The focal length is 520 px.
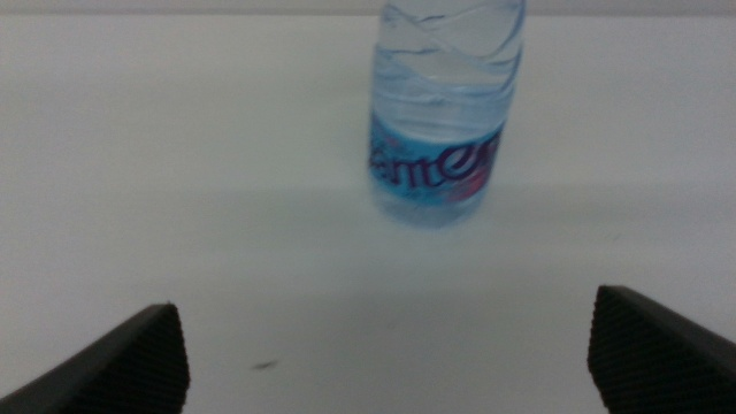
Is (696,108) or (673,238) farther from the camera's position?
(696,108)

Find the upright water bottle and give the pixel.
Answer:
(446, 109)

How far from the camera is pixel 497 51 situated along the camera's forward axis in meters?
0.207

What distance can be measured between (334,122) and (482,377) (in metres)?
0.191

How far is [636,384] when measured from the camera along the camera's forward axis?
0.322 ft

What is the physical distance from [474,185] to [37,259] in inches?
8.50

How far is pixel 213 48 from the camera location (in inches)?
15.97

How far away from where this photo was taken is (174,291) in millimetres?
246

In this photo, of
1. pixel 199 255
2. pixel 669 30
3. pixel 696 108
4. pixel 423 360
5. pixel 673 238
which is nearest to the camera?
pixel 423 360

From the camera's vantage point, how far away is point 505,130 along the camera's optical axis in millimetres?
345

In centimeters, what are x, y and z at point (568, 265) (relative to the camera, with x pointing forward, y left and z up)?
(27.1, -10.8, -2.9)

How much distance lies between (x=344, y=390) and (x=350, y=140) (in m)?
0.166

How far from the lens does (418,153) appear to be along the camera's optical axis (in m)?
0.235

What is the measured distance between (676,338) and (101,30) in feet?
1.491

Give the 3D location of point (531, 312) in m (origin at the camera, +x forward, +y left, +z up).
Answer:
(0.250, -0.082, -0.049)

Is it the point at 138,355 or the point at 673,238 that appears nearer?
the point at 138,355

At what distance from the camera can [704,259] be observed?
27.9cm

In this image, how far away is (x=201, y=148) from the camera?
1.052ft
